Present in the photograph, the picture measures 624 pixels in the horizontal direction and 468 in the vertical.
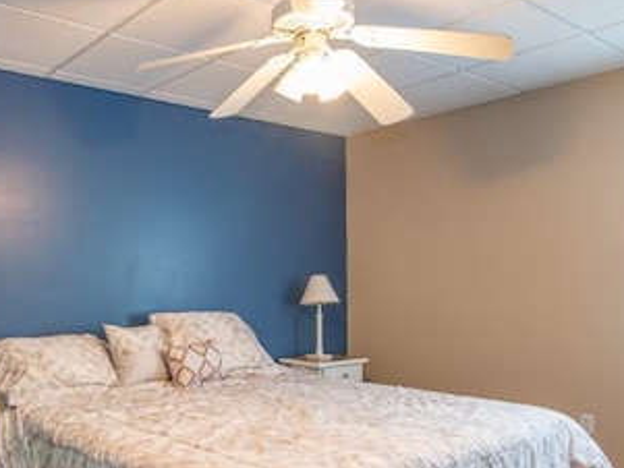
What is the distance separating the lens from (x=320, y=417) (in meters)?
2.50

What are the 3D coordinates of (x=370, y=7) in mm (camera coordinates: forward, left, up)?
(2877, -219, 986)

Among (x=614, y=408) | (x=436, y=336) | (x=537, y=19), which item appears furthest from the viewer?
(x=436, y=336)

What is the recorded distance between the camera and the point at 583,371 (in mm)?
3990

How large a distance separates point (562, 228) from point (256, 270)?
1926 millimetres

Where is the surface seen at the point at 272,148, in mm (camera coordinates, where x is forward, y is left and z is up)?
(4660, 327, 637)

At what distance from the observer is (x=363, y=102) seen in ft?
9.10

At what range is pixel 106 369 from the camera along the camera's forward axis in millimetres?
3040

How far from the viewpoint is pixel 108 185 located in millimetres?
3609

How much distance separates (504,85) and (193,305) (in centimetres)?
235

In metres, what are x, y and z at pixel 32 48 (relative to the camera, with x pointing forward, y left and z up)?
(2.94, 1.43, 0.96)

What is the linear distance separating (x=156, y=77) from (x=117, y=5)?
3.10 ft

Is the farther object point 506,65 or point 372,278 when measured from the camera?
point 372,278

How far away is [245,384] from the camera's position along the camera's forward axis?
10.7ft

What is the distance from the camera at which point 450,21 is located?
10.2 ft

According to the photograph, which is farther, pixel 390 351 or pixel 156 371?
pixel 390 351

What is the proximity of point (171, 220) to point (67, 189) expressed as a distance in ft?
2.51

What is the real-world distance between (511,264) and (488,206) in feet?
1.36

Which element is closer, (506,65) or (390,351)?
(506,65)

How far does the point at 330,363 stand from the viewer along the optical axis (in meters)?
4.32

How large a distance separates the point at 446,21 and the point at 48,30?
1.86 meters

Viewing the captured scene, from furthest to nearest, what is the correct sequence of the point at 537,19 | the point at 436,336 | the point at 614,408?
the point at 436,336 > the point at 614,408 > the point at 537,19

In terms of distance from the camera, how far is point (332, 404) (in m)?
2.75
